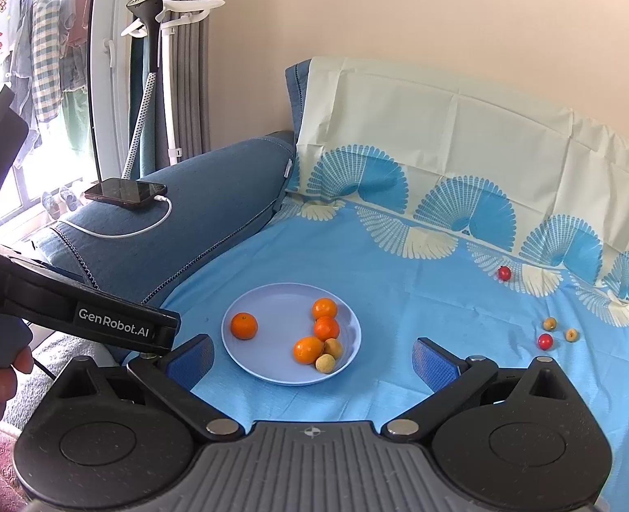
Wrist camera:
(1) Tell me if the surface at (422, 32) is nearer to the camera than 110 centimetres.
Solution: yes
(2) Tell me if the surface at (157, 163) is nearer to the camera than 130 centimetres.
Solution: yes
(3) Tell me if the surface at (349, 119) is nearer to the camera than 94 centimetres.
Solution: yes
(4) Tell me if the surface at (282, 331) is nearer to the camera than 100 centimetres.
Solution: yes
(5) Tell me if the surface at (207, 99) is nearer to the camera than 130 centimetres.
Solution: yes
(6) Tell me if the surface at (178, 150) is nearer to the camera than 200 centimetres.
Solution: yes
